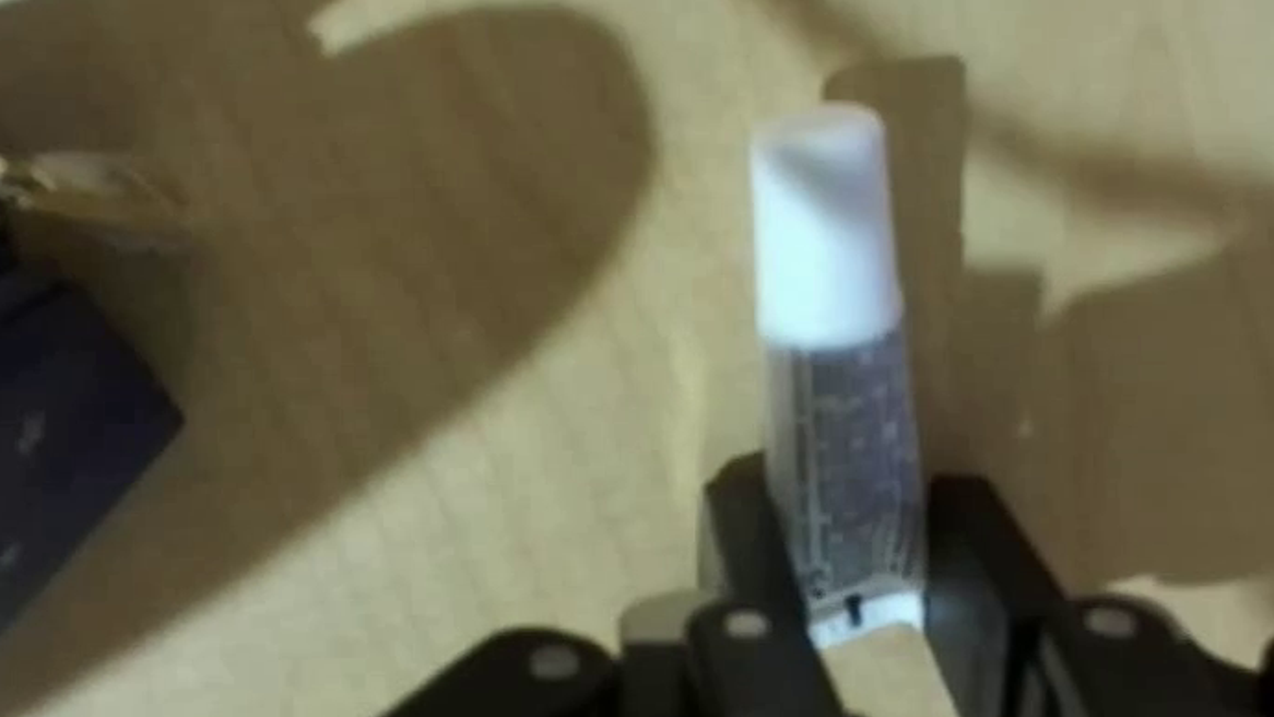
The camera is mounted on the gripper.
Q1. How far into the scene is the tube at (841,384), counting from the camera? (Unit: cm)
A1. I'd say 15.2 centimetres.

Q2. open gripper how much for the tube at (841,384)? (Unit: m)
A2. 0.016 metres, roughly.

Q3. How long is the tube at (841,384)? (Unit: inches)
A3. I'd say 2.4 inches.

